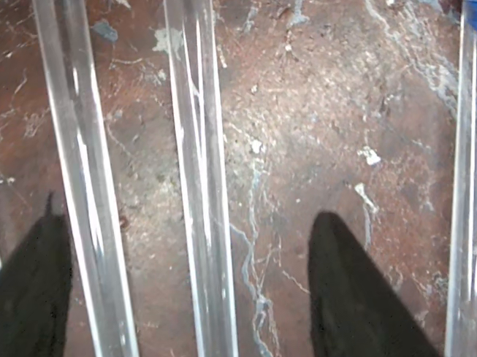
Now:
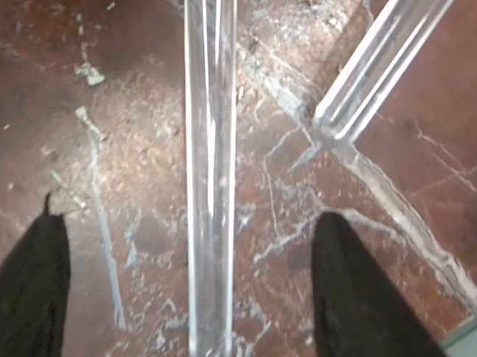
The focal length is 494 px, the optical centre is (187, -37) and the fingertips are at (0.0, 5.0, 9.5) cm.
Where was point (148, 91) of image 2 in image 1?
[415, 170]
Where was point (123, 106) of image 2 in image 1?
[394, 183]
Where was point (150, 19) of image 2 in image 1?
[421, 108]
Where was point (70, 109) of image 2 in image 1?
[351, 186]
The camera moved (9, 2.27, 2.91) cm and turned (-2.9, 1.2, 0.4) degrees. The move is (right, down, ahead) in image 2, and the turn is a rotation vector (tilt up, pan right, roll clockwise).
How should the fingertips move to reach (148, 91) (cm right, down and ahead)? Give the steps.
Same point in image 1: (415, 170)
Lens distortion: small
Without the rotation = (415, 170) rotated by (2.9, -1.2, -0.4) degrees = (400, 138)
Shift in x = 400 - 148 = 252 px
Pixels from centre = 400 - 187 = 213 px
Depth = (focal length · move right - pixels from centre · move ahead) / shift = (494 · 9 - 213 · 2.91) / 252 = (4446 - 619.83) / 252 = 3826.17 / 252 = 15.2 cm
Right of the camera ≈ -1.2 cm
Down from the camera ≈ 3.7 cm
From the fingertips = (right, down, depth) - fingertips = (-1.2, 3.7, 15.2) - (0.0, 5.0, 9.5) = (-1.2, -1.3, 5.7) cm
Between the fingers? no
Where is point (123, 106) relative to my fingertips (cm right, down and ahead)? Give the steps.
Same point in image 1: (394, 183)
Lens distortion: small
Without the rotation = (394, 183) rotated by (2.9, -1.2, -0.4) degrees = (379, 151)
Shift in x = 379 - 123 = 256 px
Pixels from centre = 379 - 187 = 192 px
Depth = (focal length · move right - pixels from centre · move ahead) / shift = (494 · 9 - 192 · 2.91) / 256 = (4446 - 558.72) / 256 = 3887.28 / 256 = 15.2 cm
Right of the camera ≈ -2.0 cm
Down from the camera ≈ 4.2 cm
From the fingertips = (right, down, depth) - fingertips = (-2.0, 4.2, 15.2) - (0.0, 5.0, 9.5) = (-2.0, -0.8, 5.7) cm
Between the fingers? no
